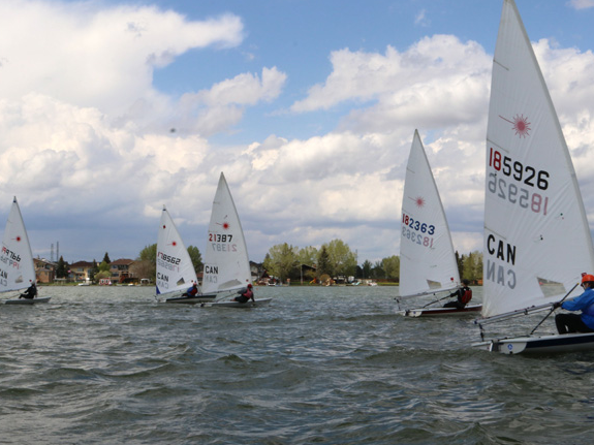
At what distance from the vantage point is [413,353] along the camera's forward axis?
15.1m

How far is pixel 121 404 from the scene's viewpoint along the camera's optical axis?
10024 millimetres

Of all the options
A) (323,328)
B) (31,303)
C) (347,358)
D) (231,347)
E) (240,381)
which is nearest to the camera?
(240,381)

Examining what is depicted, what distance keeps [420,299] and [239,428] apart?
138ft

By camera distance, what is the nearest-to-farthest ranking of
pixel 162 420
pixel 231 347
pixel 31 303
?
pixel 162 420 → pixel 231 347 → pixel 31 303

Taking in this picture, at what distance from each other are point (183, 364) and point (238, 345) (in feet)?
12.5

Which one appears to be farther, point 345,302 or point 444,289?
point 345,302

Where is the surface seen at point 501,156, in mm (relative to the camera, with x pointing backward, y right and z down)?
(-14335, 4577, -1478)

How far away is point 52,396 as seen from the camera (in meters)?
10.9

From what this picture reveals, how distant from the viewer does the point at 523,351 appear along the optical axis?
1347cm

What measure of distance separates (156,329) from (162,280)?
18.4 meters

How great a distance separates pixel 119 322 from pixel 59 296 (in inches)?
1603

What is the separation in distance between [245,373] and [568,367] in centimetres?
623

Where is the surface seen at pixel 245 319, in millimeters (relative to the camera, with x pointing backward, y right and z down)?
(-27592, -2163, 4098)

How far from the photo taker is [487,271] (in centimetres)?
1481

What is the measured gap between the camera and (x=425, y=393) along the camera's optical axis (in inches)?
402

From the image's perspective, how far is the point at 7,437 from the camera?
322 inches

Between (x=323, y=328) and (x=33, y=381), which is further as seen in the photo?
(x=323, y=328)

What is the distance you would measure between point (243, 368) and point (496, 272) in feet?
19.8

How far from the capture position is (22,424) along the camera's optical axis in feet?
29.1

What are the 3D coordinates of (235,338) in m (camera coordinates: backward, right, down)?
(-19.94, -1.88, 3.53)

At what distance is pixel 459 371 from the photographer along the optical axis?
12342mm
